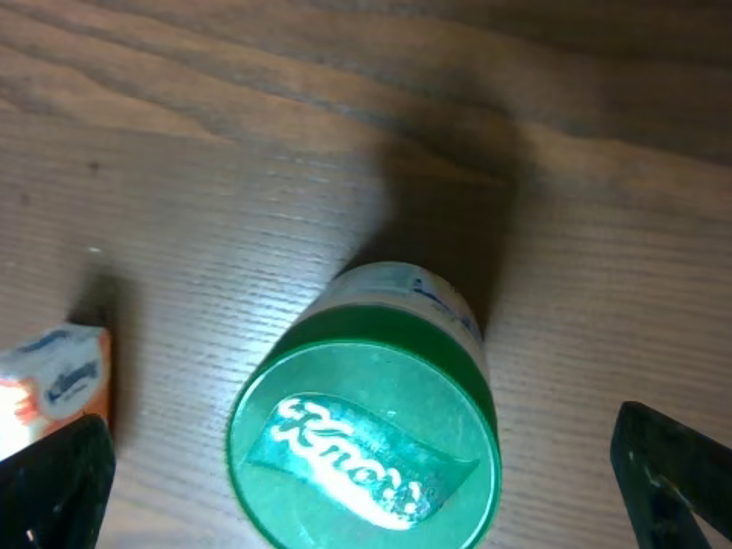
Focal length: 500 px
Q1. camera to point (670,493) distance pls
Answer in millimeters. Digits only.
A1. 81

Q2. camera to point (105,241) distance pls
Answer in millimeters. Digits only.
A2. 205

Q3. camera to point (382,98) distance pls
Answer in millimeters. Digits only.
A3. 176

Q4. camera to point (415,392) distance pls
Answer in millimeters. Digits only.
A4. 110

